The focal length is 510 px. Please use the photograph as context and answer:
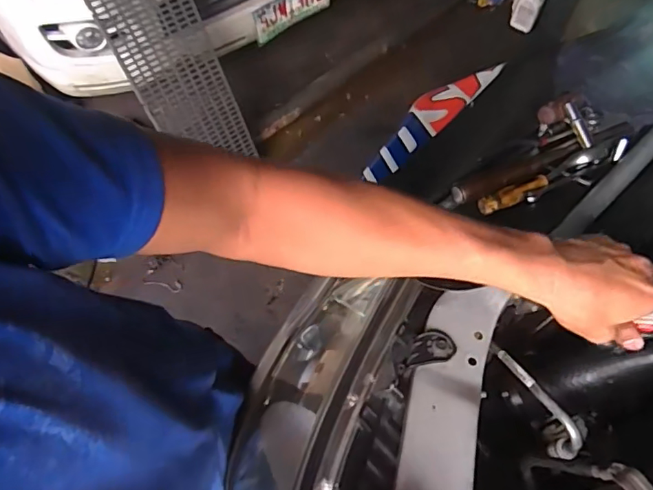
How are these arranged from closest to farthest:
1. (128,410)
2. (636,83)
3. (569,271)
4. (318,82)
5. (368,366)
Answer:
(128,410) < (569,271) < (368,366) < (636,83) < (318,82)

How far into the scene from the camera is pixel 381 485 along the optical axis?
482mm

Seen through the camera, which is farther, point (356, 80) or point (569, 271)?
point (356, 80)

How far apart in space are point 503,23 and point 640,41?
77.63 inches

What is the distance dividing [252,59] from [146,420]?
88.05 inches

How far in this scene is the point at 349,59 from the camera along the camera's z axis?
2281 mm

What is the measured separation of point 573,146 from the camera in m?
0.663

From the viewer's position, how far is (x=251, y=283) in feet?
5.675

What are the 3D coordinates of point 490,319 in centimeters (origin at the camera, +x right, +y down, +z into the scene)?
(17.6, 8.0, 54.5)

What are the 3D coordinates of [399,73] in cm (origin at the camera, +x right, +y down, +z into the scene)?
(30.6, -71.7, 213.0)

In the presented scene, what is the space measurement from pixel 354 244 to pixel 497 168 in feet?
1.070

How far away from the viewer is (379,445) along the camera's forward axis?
508mm

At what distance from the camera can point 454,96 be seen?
0.955 m

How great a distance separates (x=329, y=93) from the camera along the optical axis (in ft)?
7.144

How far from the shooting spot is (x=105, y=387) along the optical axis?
11.43 inches

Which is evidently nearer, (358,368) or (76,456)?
(76,456)

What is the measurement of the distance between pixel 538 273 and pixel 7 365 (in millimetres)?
354

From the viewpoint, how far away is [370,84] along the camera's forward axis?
2163 millimetres

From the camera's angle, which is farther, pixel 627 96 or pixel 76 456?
pixel 627 96

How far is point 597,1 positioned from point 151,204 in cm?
237.6

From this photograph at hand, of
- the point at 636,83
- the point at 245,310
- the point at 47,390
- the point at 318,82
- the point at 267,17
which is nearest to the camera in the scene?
the point at 47,390

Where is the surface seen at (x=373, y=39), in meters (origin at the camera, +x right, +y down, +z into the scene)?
(0.231, -1.001, 2.476)

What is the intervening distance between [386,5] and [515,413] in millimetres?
2181
